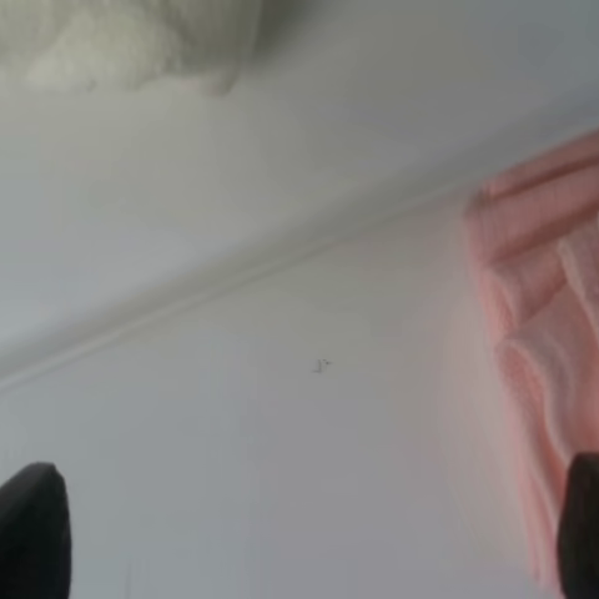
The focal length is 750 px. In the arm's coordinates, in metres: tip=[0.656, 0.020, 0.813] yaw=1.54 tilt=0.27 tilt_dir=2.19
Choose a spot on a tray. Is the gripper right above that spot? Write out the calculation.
Tray: pixel (190, 176)
Spot straight below the gripper: (234, 350)
Offset right in the image ≈ -0.010 m
Offset up in the image ≈ 0.046 m
Image right, in the arm's axes = (cos(yaw), sin(yaw)) = (cos(1.54), sin(1.54)) = (0.031, 1.000)
Image up, in the arm's axes = (-sin(yaw), cos(yaw)) = (-1.000, 0.031)
Move = offset right * image right + offset up * image up = -0.010 * (0.031, 1.000) + 0.046 * (-1.000, 0.031) = (-0.046, -0.009) m
New position = tip + move = (0.656, 0.020) + (-0.046, -0.009) = (0.610, 0.011) m
Length of the move = sqrt((-0.046)^2 + (-0.009)^2) = 0.047 m
Lined up (within 0.02 m)? 0.047 >= 0.02, so no
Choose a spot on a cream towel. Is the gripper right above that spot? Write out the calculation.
Cream towel: pixel (68, 43)
Spot straight below the gripper: (234, 350)
Offset right in the image ≈ -0.033 m
Offset up in the image ≈ 0.070 m
Image right, in the arm's axes = (cos(yaw), sin(yaw)) = (cos(1.54), sin(1.54)) = (0.031, 1.000)
Image up, in the arm's axes = (-sin(yaw), cos(yaw)) = (-1.000, 0.031)
Move = offset right * image right + offset up * image up = -0.033 * (0.031, 1.000) + 0.070 * (-1.000, 0.031) = (-0.071, -0.031) m
New position = tip + move = (0.656, 0.020) + (-0.071, -0.031) = (0.585, -0.011) m
Length of the move = sqrt((-0.071)^2 + (-0.031)^2) = 0.077 m
Lined up (within 0.02 m)? 0.077 >= 0.02, so no
